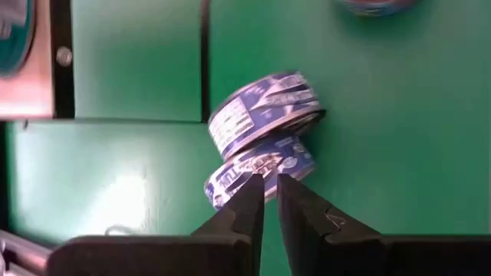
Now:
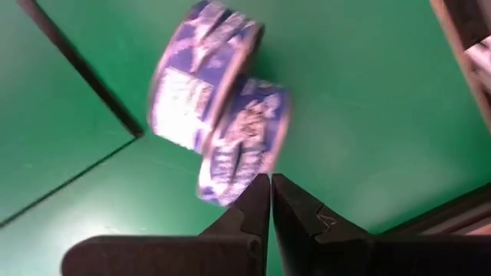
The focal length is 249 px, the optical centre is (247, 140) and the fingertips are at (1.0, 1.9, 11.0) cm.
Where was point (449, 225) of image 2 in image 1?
out of view
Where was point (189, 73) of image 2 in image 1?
[248, 109]
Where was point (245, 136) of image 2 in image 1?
[255, 170]
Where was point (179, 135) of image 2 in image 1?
[218, 140]
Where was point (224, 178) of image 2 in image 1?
[224, 187]
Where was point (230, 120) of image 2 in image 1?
[253, 155]
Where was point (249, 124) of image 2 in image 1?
[263, 165]
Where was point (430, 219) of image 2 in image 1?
out of view
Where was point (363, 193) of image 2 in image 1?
out of view
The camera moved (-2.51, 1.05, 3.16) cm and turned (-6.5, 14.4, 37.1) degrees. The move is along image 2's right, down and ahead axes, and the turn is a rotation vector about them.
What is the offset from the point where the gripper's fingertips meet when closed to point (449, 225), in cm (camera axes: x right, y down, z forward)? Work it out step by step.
Same point in image 1: out of view, so can't triangulate
Estimated depth: about 19.8 cm
Right of the camera: about 16.3 cm
Down from the camera: about 6.9 cm
From the fingertips = (right, down, depth) - fingertips = (16.3, 6.9, 19.8) - (1.0, 1.9, 11.0) = (15.3, 5.0, 8.8) cm
Would the fingertips close on that exact spot? no
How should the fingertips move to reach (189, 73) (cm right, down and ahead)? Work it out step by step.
Same point in image 1: (248, 109)
Lens distortion: small
With the camera's turn undone = (248, 109) rotated by (6.5, -14.4, -37.1) degrees = (158, 106)
Parallax in y = 106 - 73 = 33 px
Pixels from centre = 106 - 140 = -34 px
Depth = (focal length * move down - pixels from centre * move ahead) / parallax = (249 * 1.05 - (-34) * 3.16) / 33 = (261.45 - (-107.44)) / 33 = 368.89 / 33 = 11.2 cm
Right of the camera = (x - centre x) * depth / focal length = (189 - 247) * 11.2 / 249 = -2.6 cm
Down from the camera = (y - centre y) * depth / focal length = (73 - 140) * 11.2 / 249 = -3.0 cm
From the fingertips = (right, down, depth) - fingertips = (-2.6, -3.0, 11.2) - (1.0, 1.9, 11.0) = (-3.6, -4.9, 0.2) cm
Would the fingertips close on that exact spot? no
